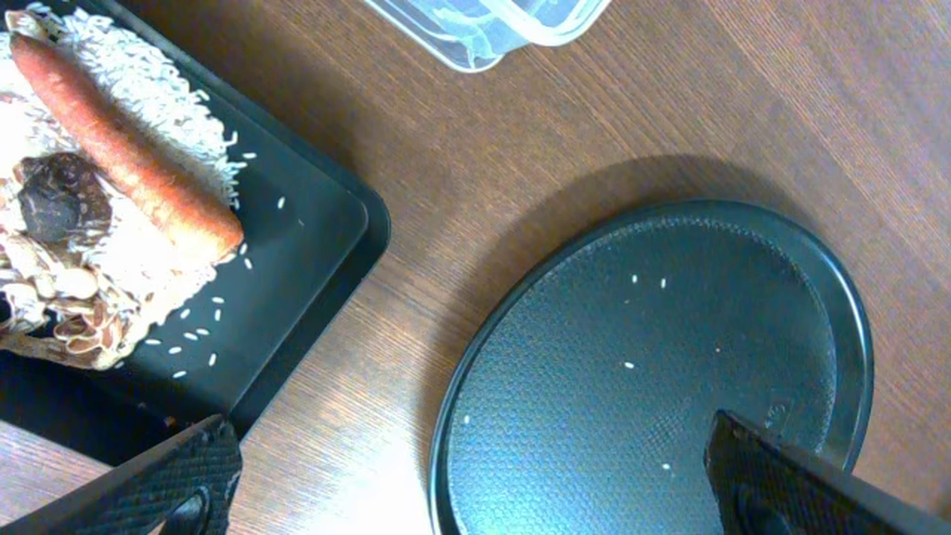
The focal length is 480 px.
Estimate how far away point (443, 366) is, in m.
0.315
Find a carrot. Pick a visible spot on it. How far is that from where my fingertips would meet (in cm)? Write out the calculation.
Where the fingertips would meet: at (472, 439), depth ≈ 9.5 cm
Carrot: at (128, 141), depth ≈ 22.0 cm
Forward = object depth - fingertip depth = 22.0 - 9.5 = 12.5 cm
Right of the fingertips ≈ -16.0 cm
Down from the fingertips ≈ -9.2 cm
Straight-line distance = √(forward² + right² + down²) = √(12.5² + (-16.0)² + (-9.2)²) = 22.3 cm
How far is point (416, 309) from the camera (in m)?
0.302
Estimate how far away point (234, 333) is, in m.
0.275
